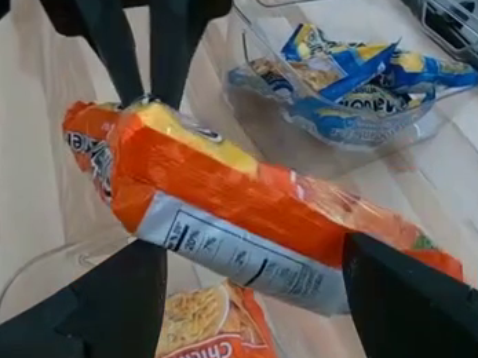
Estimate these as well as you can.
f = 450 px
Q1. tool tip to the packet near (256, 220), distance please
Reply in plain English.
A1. Approximately 9 mm.

